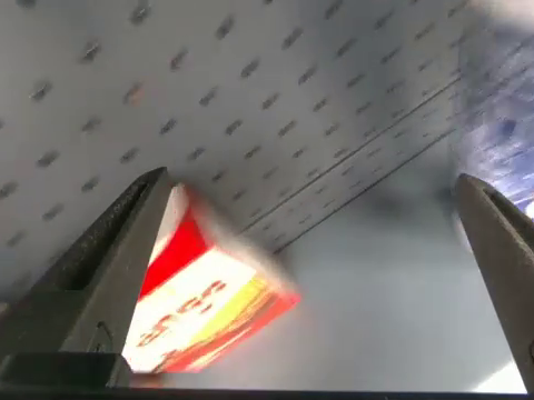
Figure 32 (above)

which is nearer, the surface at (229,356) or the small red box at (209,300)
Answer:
The small red box at (209,300) is nearer.
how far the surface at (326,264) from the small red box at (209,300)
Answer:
Around 11 cm.
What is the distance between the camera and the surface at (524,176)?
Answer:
The surface at (524,176) sits about 18 cm away.
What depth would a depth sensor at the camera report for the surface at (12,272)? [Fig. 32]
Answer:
It's about 20 cm away.
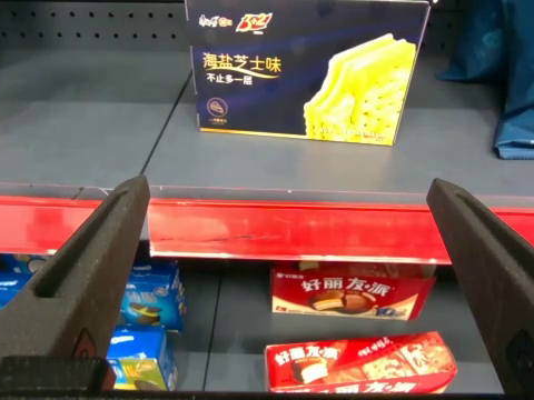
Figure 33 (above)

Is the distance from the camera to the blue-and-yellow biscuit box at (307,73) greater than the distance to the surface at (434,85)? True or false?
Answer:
false
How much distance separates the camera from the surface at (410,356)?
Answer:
Around 48 cm.
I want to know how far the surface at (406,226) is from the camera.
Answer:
Roughly 25 cm.
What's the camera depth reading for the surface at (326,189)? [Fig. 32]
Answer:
I'd estimate 28 cm.
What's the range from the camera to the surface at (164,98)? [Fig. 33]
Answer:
Estimated at 37 cm.
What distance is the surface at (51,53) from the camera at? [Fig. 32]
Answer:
Roughly 14 cm.
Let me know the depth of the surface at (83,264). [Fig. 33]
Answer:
The camera is 8 cm from the surface at (83,264).
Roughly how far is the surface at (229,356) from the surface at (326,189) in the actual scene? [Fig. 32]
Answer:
roughly 15 cm
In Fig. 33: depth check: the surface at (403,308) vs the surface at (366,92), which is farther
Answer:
Probably the surface at (403,308).
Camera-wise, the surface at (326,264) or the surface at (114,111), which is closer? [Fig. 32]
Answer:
The surface at (114,111) is closer to the camera.
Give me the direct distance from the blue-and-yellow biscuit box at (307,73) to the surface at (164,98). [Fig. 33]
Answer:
Around 16 cm.
